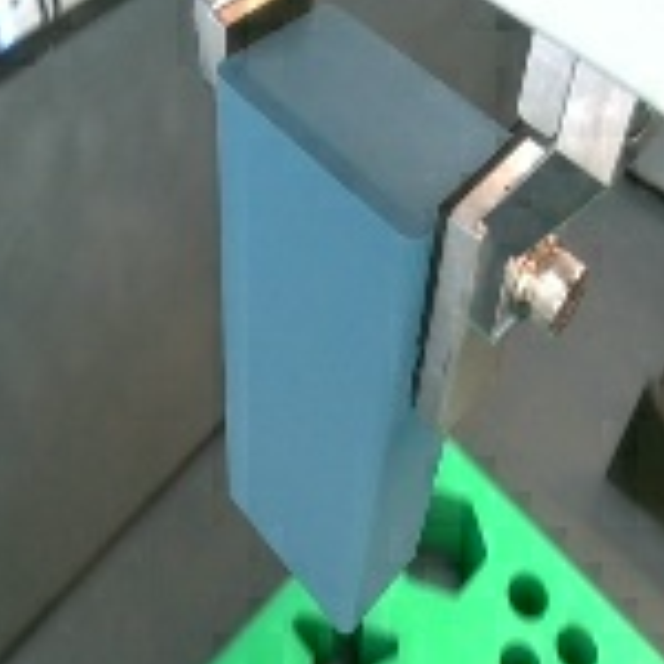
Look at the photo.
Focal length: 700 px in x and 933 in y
**Question:** Tell me how far into the scene the spot at pixel (64,19) sits, measured from the camera. (in centimetres)
**Answer:** 45.7

**Question:** please estimate depth for the spot at pixel (422,11)
(in centimetres)
**Answer:** 59.4

**Question:** Estimate how far from the lens the spot at pixel (555,192) is. (in centimetres)
**Answer:** 10.5

**Question:** Which of the spot at pixel (493,661) and the spot at pixel (365,320) is the camera farther from?
**Answer:** spot at pixel (493,661)

**Question:** checking depth order, the spot at pixel (325,50) or the spot at pixel (64,90) nearer the camera?
**Answer:** spot at pixel (325,50)

**Question:** If you measured straight from the spot at pixel (325,50) to the spot at pixel (555,192) with a ruler, what would you get, in centimetres?
**Answer:** 5.7

